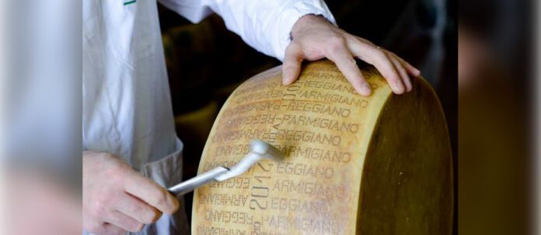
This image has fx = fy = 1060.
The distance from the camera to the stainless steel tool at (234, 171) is 1.424 m.
